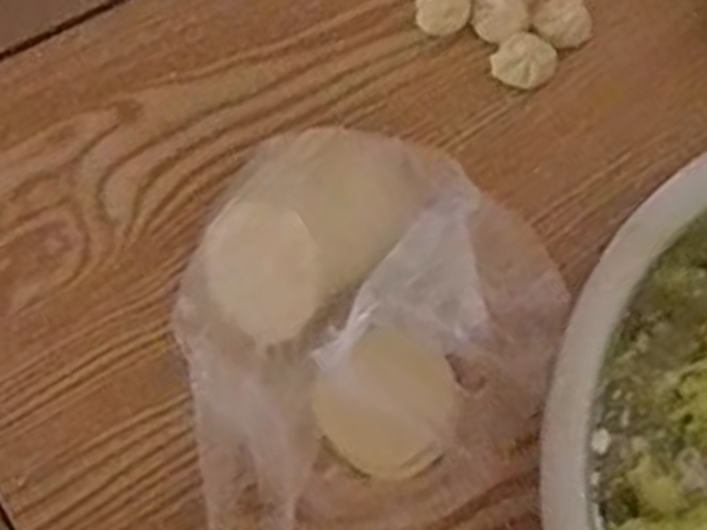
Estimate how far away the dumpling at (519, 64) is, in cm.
54.8
